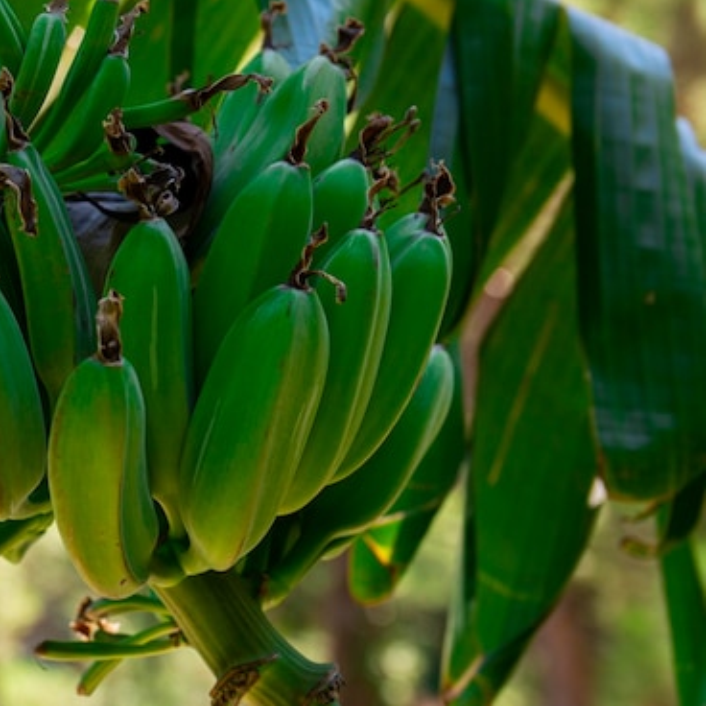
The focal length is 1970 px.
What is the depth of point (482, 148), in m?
0.937
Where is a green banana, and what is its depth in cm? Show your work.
Position in the image: (156, 336)
Edges: (133, 171), (175, 532)
Apparent size = √((175 - 133)² + (532 - 171)²) = 363 px
Real size ≈ 13.2 cm
Distance = focal length · real size / apparent size = 1970 · 13.2 / 363 = 71.6 cm
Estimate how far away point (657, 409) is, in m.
0.932
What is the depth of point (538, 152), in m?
1.098
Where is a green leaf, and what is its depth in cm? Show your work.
Position in the image: (524, 469)
Edges: (490, 691), (566, 204)
Apparent size = √((566 - 490)² + (691 - 204)²) = 493 px
Real size ≈ 25.8 cm
Distance = focal length · real size / apparent size = 1970 · 25.8 / 493 = 103.1 cm
